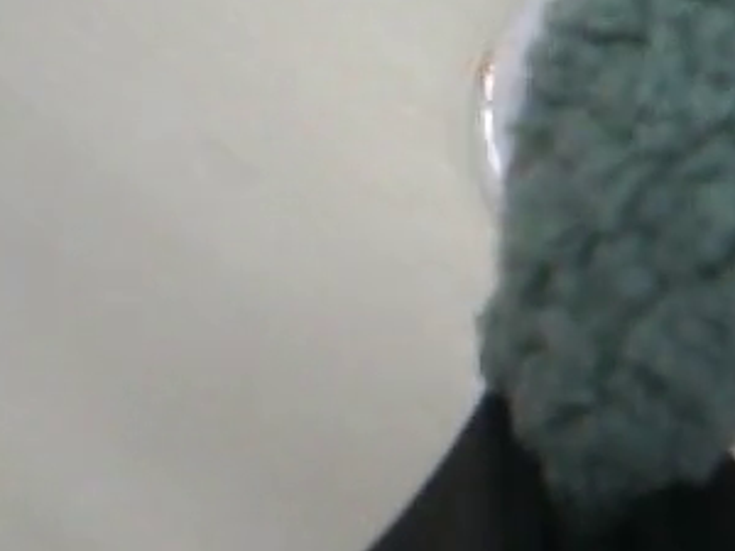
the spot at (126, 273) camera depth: 0.237 m
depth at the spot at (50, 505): 0.234 m
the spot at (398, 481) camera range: 0.223 m
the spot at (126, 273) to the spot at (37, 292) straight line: 0.017 m
